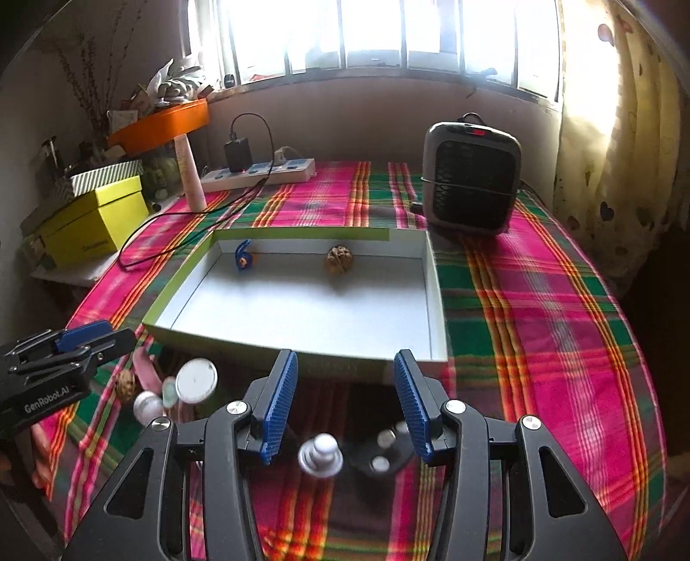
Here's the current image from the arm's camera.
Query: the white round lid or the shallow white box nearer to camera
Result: The white round lid.
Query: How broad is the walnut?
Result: ~26 mm.
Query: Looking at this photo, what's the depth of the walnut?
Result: ~245 mm.
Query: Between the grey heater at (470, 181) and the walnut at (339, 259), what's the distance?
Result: ~173 mm.
